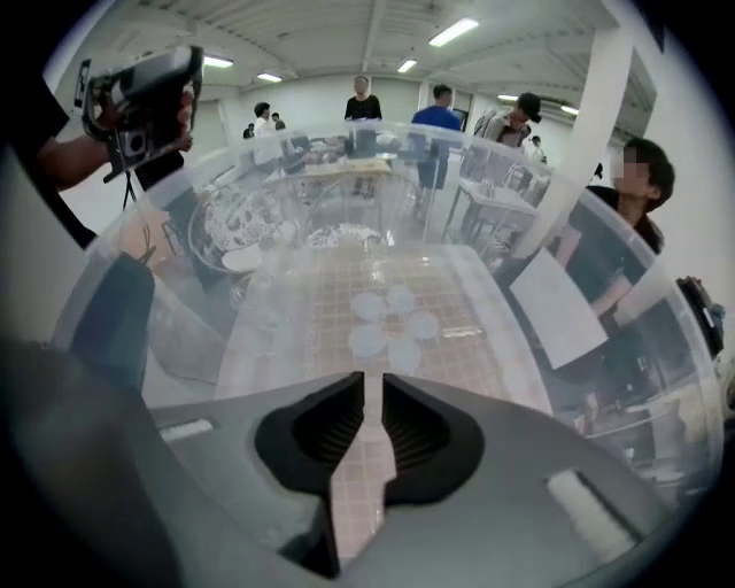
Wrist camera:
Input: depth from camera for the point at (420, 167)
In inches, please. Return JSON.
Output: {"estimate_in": 11}
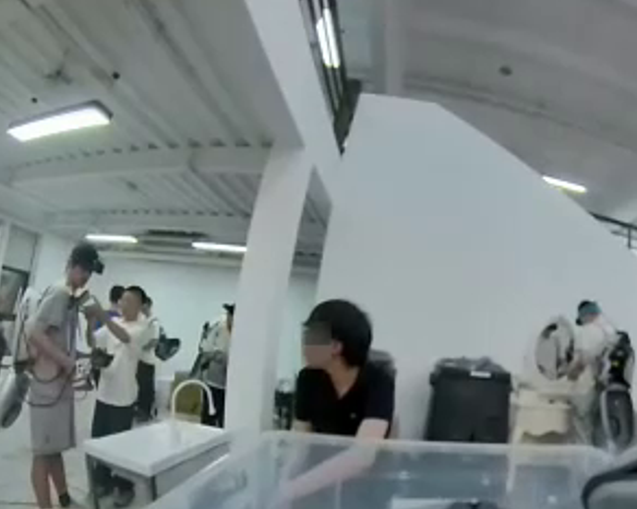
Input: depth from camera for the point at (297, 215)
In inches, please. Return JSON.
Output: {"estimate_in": 97}
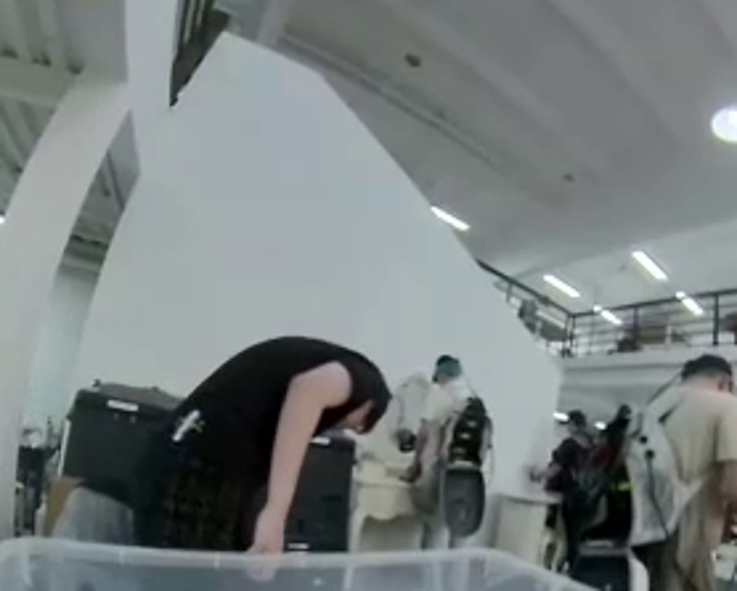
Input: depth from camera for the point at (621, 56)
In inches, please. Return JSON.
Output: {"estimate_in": 177}
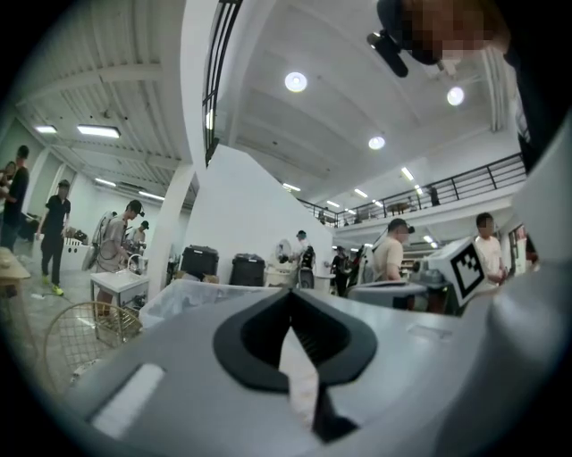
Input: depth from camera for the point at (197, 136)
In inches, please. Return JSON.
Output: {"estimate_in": 65}
